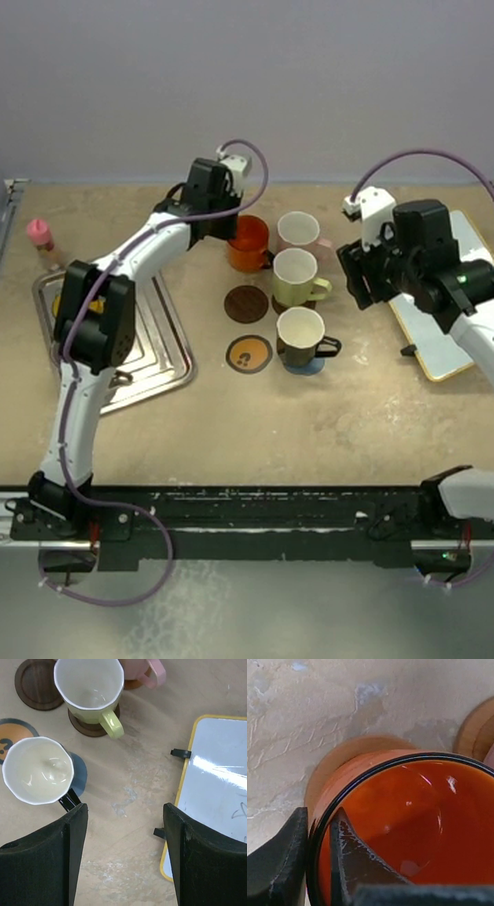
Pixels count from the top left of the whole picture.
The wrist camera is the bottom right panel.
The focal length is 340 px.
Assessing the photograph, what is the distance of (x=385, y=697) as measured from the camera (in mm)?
217

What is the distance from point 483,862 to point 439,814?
4.3 centimetres

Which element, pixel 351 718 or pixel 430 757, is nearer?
pixel 430 757

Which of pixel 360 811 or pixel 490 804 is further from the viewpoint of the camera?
pixel 360 811

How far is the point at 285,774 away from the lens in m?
0.209

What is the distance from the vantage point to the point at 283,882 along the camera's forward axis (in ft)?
0.233

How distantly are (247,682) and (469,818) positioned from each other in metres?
0.151

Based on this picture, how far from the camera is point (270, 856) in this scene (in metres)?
0.089

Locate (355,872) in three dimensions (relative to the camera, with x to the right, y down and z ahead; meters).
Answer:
(-0.004, 0.021, 0.081)

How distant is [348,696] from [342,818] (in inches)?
4.32

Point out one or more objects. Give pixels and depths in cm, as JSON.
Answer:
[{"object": "tan coaster", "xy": [348, 754], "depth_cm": 20.8}, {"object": "red-orange mug", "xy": [432, 824], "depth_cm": 20.8}]

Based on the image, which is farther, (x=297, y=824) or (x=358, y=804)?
(x=358, y=804)

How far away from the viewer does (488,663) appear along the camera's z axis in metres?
0.228

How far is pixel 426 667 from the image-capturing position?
221mm

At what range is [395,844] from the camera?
0.212 m

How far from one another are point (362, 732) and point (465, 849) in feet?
0.300

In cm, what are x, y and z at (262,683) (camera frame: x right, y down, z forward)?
(-6.7, -6.1, 20.3)

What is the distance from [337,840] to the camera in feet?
0.342
